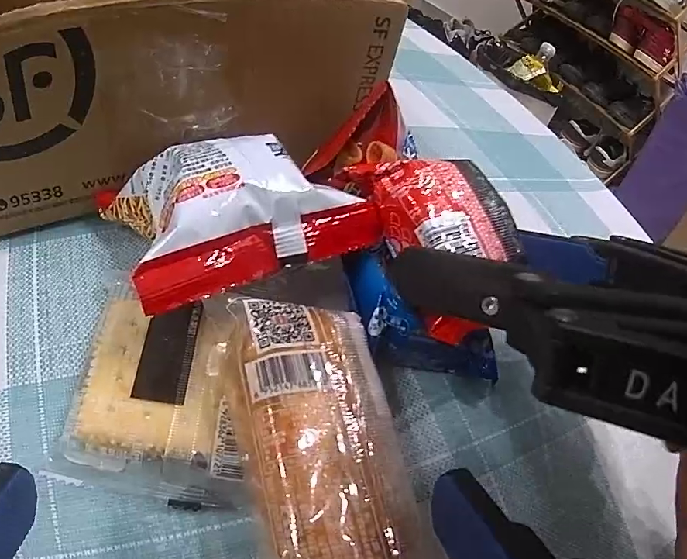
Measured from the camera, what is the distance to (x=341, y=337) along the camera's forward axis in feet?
0.48

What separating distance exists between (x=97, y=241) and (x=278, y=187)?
0.13m

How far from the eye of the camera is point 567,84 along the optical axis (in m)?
1.96

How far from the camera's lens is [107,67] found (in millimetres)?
171

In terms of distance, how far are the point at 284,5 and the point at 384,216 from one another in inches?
4.35

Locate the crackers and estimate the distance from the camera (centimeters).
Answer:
[132, 404], 15.1 centimeters

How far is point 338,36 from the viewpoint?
8.64 inches

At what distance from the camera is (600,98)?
1858 mm

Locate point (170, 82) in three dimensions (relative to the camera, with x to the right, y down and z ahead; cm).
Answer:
(-7.3, -9.0, 19.1)

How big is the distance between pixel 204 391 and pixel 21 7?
1.103 ft

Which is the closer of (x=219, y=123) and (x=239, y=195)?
(x=239, y=195)

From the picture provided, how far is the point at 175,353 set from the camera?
0.542ft

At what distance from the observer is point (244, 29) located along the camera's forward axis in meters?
0.19

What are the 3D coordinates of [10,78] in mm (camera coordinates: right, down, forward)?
(-129, -88, 149)

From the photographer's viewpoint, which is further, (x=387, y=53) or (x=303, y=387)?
(x=387, y=53)

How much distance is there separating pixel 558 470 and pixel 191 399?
0.601 feet

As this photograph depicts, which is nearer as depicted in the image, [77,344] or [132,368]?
[132,368]

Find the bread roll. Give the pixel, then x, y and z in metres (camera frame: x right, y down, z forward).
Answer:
(317, 466), at (-0.006, 0.049, 0.121)

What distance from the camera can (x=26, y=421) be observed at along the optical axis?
0.545ft
